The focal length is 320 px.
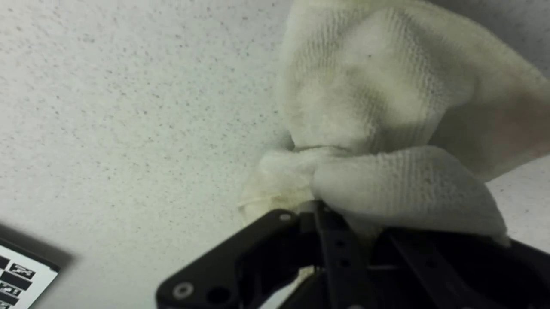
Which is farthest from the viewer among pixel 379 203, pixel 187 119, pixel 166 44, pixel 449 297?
pixel 187 119

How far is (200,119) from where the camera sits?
0.21 m

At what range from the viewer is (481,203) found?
11.1cm

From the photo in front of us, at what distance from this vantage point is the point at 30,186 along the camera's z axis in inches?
10.78

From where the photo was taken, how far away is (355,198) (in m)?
0.12

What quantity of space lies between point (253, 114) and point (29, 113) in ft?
0.52

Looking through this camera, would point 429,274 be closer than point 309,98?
Yes

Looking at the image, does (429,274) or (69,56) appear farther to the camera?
(69,56)

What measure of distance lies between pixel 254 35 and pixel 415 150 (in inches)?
4.09

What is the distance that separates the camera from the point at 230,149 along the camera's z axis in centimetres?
22.7

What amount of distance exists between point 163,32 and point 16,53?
0.10m

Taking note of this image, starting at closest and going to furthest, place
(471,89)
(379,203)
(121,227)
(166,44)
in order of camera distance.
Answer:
(379,203), (471,89), (166,44), (121,227)

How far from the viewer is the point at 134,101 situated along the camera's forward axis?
0.21m

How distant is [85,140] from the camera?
9.16 inches

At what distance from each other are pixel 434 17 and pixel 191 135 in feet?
0.53

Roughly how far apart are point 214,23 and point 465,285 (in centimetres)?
15.8

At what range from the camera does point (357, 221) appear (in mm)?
121

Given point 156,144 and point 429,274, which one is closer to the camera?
point 429,274

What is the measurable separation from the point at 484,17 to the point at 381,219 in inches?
4.66

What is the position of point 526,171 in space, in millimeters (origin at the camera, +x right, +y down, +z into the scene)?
(171, 11, 216)

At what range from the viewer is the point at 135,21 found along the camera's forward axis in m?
0.17

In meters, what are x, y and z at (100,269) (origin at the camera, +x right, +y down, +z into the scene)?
(-0.204, 0.133, 0.367)

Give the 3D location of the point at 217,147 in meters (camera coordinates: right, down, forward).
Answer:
(-0.042, -0.006, 0.226)
